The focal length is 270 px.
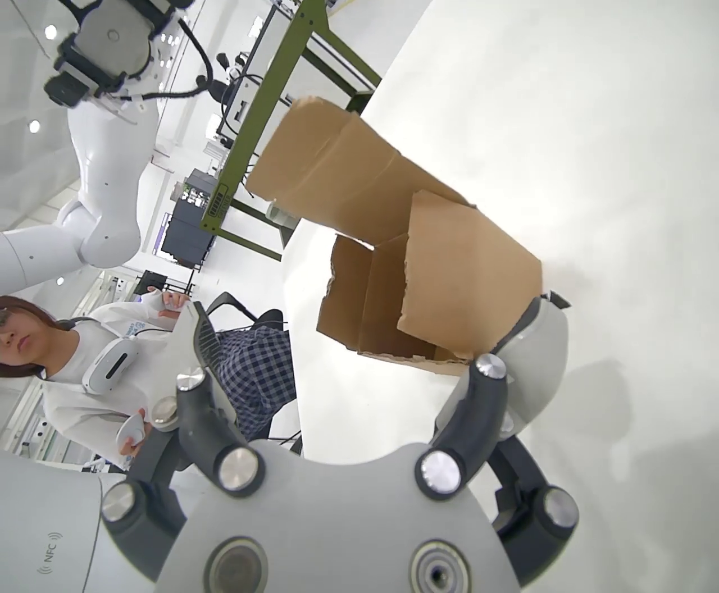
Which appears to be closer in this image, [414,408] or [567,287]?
[567,287]

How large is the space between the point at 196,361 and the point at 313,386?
0.302 m

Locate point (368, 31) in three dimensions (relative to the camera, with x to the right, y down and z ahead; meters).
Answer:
(0.126, -2.346, 2.289)

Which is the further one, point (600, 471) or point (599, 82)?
point (599, 82)

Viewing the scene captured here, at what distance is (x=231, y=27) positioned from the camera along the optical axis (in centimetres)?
446.9

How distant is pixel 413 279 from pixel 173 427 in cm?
9.5

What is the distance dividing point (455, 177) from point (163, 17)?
0.286 m

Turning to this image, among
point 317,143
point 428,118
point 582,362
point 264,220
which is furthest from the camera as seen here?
point 264,220

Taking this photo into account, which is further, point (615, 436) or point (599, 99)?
point (599, 99)

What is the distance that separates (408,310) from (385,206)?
0.064 m

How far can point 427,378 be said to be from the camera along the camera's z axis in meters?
0.223

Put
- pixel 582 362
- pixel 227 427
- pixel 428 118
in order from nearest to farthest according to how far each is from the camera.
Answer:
1. pixel 227 427
2. pixel 582 362
3. pixel 428 118

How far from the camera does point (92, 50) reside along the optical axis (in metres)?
0.183

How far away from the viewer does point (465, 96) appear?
0.921ft

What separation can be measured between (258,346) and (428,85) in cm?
59.2

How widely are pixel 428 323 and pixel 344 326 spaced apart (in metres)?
0.070

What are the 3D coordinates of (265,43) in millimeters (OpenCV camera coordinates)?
(-425, -1170, 1196)

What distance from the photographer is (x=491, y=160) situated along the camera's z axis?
0.234 metres

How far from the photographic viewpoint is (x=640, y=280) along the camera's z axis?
0.133 metres

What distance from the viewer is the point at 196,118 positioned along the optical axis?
498.8 centimetres

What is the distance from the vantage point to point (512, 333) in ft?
0.278

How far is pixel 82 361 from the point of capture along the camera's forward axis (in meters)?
0.634

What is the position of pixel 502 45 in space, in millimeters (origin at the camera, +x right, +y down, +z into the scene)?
(154, -254, 256)
